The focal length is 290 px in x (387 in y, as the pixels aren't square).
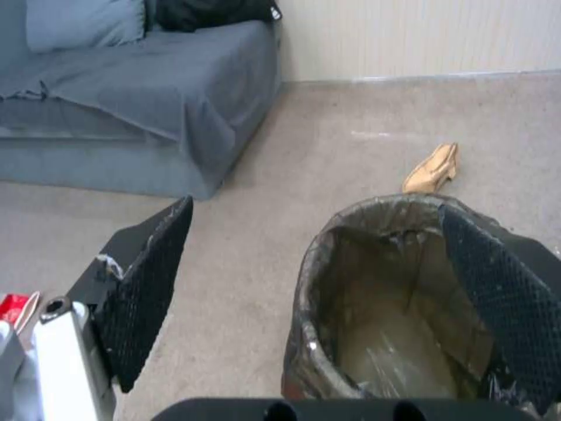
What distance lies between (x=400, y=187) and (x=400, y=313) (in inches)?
16.98

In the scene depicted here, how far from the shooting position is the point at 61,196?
1117 millimetres

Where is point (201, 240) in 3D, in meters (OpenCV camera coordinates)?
(-0.224, 0.052, 0.817)

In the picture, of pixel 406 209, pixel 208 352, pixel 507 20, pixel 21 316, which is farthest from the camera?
pixel 507 20

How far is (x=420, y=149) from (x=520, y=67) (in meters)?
0.635

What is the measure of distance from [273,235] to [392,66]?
2.976ft

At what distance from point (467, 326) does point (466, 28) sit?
112.6 centimetres

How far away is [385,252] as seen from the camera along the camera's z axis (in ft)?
1.341

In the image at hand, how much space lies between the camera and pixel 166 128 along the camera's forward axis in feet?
2.610

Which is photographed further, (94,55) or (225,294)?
(94,55)

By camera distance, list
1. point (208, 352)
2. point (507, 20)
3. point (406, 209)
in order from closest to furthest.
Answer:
1. point (406, 209)
2. point (208, 352)
3. point (507, 20)

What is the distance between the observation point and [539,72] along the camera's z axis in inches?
44.52

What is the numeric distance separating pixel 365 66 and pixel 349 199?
0.714m

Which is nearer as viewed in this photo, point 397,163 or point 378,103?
point 397,163

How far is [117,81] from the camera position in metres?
0.857

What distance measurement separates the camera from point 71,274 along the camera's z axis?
32.16 inches

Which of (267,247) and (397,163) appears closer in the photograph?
(267,247)

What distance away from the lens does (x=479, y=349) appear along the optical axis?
1.239ft

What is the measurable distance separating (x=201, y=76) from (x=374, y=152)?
572 millimetres

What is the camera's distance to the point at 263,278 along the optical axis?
2.265 feet

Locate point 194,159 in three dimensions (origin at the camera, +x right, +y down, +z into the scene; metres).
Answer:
(-0.243, -0.121, 0.814)

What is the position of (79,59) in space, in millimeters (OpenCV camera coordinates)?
(-805, -471, 1134)

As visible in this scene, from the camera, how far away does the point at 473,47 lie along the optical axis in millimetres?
1158
